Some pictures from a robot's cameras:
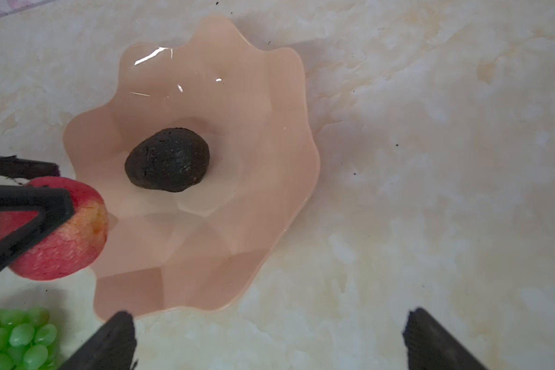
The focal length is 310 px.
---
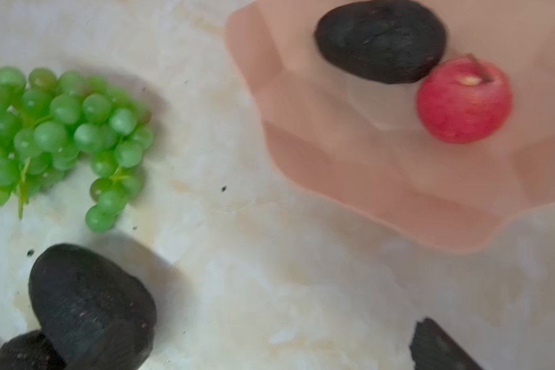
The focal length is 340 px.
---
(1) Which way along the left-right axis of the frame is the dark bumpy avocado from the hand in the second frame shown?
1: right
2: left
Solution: 1
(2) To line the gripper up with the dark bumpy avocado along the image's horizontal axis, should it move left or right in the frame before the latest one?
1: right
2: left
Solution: 2
